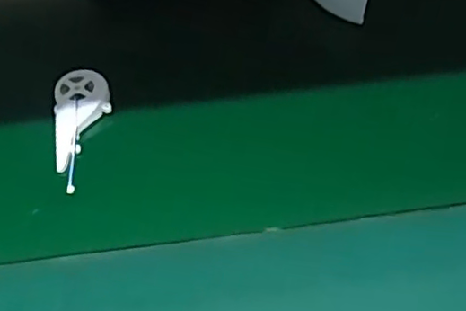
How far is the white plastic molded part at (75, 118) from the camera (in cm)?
48.8
